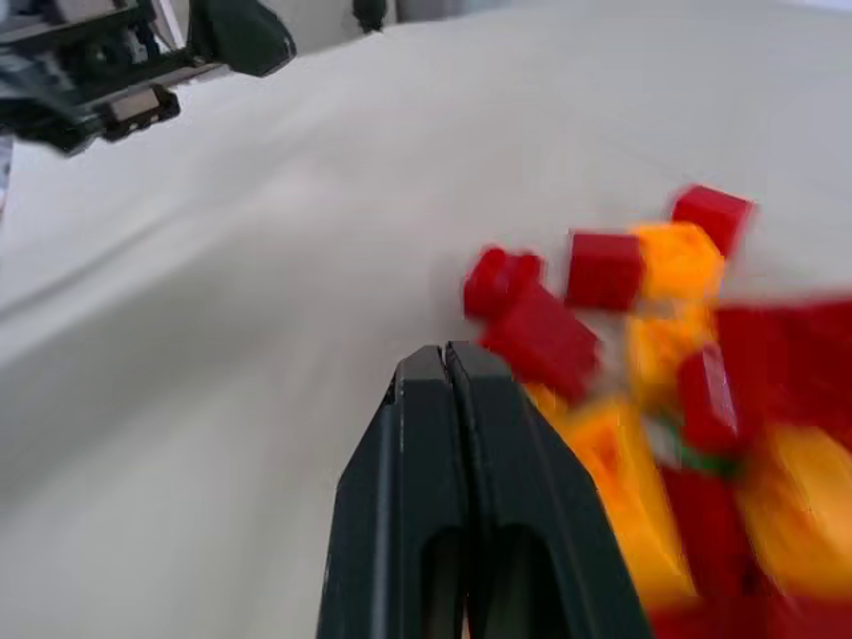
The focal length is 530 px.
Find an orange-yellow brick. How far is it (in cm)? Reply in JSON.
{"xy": [794, 495], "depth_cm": 13.1}
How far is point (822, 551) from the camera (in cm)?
12.4
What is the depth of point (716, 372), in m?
0.162
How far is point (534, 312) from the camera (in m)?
0.202
